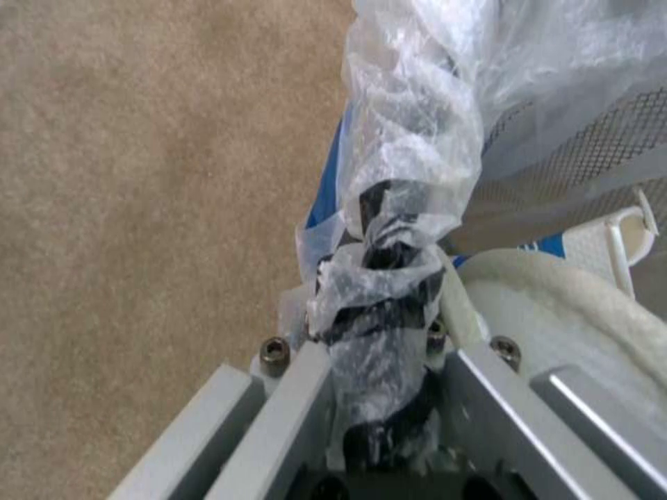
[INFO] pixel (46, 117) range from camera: 369 mm
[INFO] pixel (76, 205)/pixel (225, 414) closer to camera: Pixel (225, 414)
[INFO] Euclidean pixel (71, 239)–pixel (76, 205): 29 mm
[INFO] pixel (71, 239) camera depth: 336 mm
